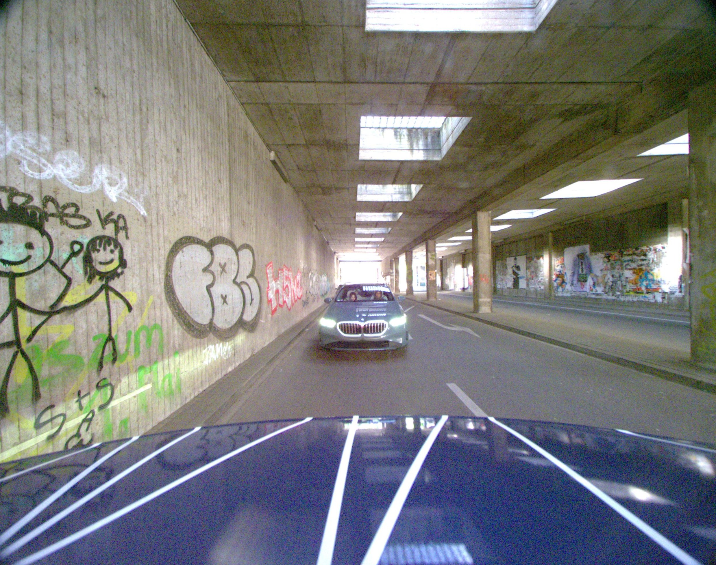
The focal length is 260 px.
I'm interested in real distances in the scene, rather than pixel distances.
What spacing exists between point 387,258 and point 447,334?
30.8m

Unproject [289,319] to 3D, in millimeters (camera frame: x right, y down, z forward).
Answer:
(-2270, 1235, 8651)

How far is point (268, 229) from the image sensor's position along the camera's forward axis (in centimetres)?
666

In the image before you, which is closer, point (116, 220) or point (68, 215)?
point (68, 215)

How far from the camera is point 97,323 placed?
2.18 metres

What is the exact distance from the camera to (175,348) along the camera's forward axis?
309cm

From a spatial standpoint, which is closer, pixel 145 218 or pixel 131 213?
pixel 131 213

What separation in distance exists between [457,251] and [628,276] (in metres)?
20.1

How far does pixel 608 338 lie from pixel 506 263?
58.9ft

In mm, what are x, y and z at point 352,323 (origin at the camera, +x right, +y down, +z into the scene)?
(-122, 806, 5202)

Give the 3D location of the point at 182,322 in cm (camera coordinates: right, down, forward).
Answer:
(-219, 49, 325)

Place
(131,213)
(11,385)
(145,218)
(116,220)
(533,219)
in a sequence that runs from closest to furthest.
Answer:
(11,385) < (116,220) < (131,213) < (145,218) < (533,219)

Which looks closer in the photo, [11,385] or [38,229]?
[11,385]

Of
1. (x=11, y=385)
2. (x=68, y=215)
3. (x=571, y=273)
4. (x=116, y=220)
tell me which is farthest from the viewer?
(x=571, y=273)

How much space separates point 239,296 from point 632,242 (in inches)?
682

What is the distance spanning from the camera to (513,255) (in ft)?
73.0

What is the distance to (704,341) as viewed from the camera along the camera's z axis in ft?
12.4

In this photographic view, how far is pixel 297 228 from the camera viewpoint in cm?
1008

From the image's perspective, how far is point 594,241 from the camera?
578 inches

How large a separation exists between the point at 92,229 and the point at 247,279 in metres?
3.12

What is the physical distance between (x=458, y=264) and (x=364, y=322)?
31.5 m

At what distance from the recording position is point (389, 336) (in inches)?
197

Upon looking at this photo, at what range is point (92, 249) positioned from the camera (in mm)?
2143
